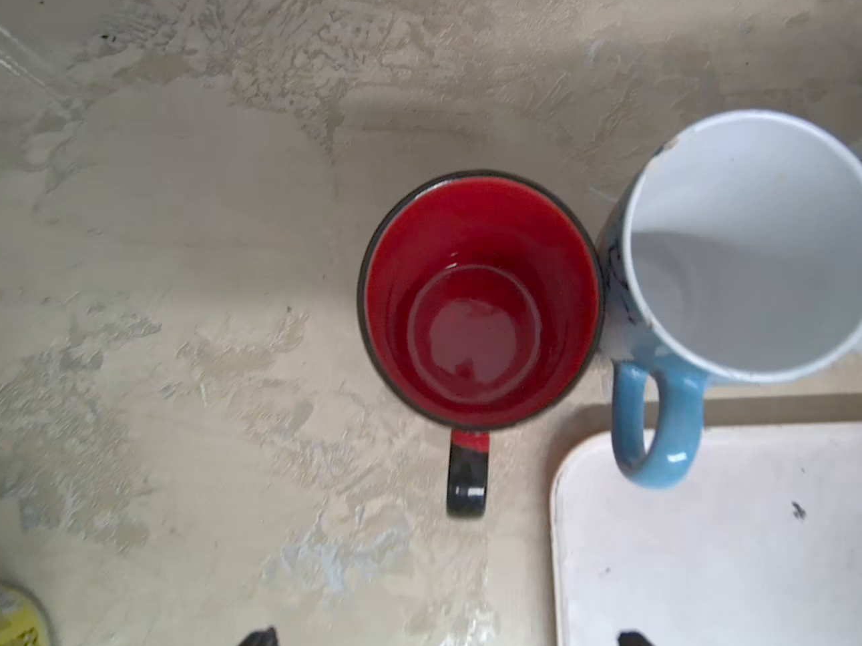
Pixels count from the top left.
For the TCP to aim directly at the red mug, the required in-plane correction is 0.015 meters to the right and 0.012 meters up.
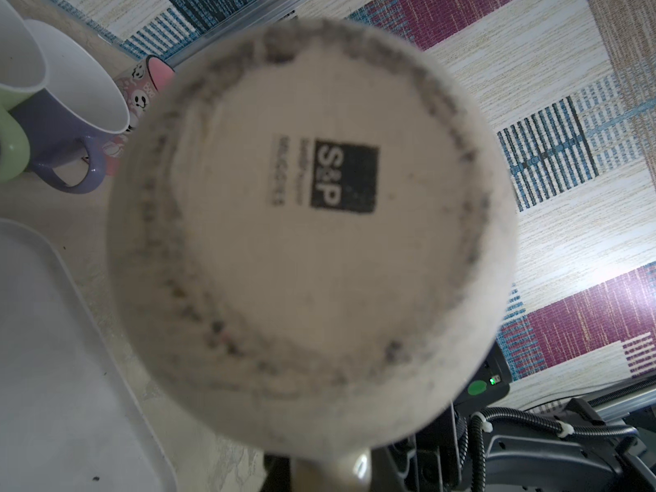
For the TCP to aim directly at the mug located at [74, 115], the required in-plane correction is 0.202 meters to the left and 0.072 meters up.
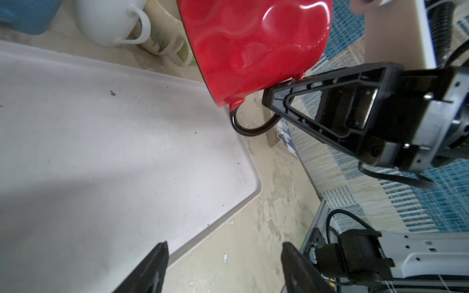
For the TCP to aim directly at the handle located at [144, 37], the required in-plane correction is 0.114 meters to the left and 0.107 meters up.
